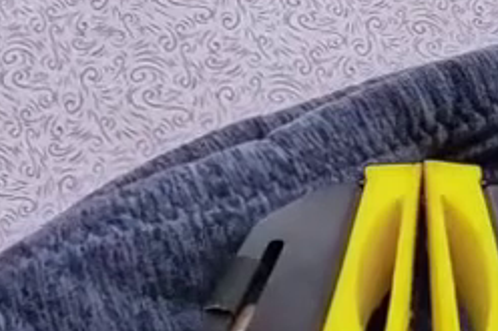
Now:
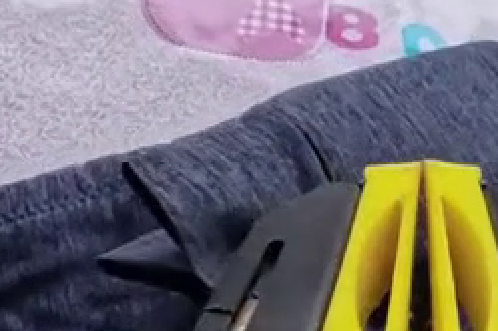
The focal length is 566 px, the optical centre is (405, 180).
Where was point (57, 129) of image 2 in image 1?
out of view
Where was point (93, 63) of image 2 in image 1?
out of view
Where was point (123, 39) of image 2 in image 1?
out of view
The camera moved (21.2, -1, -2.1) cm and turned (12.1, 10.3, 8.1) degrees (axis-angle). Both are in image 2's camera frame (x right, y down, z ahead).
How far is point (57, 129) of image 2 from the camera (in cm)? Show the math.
In image 1: out of view, so can't triangulate
Depth by eye ≈ 29.0 cm
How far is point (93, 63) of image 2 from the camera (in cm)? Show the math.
In image 1: out of view, so can't triangulate
Depth by eye ≈ 31.4 cm
